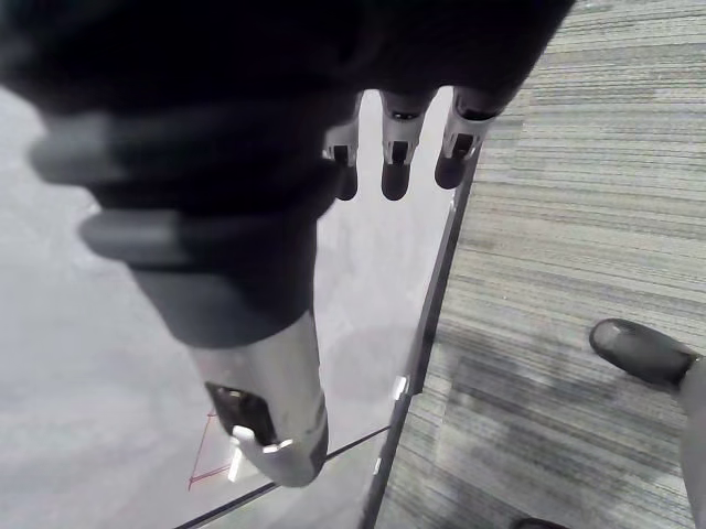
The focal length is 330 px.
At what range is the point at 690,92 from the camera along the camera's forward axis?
531 millimetres

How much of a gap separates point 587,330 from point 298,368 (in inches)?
25.20

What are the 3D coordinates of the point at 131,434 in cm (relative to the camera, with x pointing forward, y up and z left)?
(21.1, -10.0, 13.5)

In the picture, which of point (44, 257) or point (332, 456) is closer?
point (44, 257)

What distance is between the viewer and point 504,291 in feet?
2.066

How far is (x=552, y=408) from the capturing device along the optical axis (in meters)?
0.557

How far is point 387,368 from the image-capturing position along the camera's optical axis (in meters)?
0.526

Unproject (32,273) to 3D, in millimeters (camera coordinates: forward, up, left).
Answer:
(157, 2, 148)

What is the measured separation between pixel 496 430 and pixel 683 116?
24.22 inches

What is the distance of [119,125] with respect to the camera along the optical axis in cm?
3.8

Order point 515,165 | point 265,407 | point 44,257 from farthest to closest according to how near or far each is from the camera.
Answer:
point 515,165 → point 44,257 → point 265,407

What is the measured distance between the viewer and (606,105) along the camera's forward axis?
594 mm

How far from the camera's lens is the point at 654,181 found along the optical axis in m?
0.540

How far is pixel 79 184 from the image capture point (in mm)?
44

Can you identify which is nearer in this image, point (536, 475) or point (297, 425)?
point (297, 425)

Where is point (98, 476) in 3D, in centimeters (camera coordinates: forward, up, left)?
(19.8, -12.0, 14.7)

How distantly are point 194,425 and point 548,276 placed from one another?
0.603 meters

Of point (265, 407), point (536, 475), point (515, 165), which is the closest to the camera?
point (265, 407)

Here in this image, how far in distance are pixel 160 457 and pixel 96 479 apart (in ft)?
0.129

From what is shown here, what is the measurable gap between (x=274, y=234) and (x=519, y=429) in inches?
26.35

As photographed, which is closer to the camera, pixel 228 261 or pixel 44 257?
pixel 228 261

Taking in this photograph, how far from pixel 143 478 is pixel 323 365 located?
19.5cm

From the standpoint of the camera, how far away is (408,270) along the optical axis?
52.5 cm
